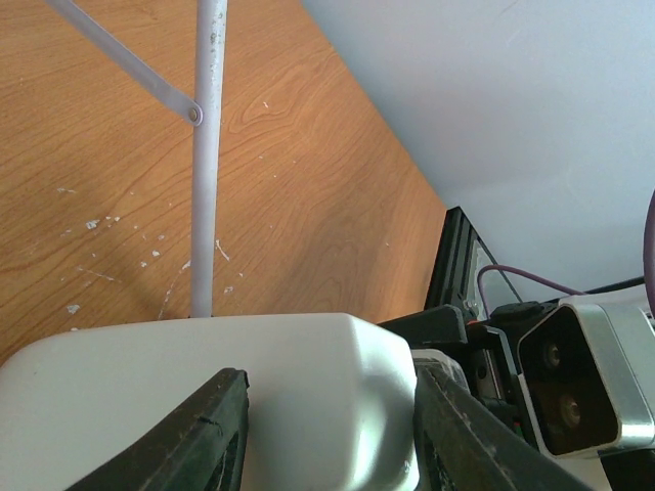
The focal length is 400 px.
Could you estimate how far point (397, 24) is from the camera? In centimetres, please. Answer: 59.9
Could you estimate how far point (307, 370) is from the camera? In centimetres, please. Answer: 9.4
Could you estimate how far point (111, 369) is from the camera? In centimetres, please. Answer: 13.6
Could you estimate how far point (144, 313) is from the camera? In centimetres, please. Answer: 25.9
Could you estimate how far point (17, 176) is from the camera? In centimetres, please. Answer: 23.3
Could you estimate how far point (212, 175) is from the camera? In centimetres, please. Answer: 21.3
